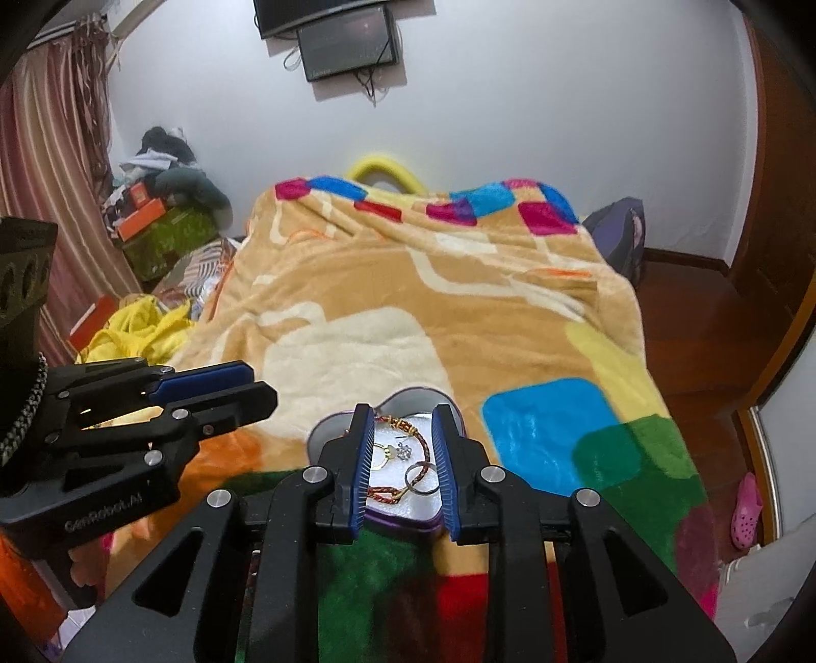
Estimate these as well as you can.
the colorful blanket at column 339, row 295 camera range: 34.4 cm
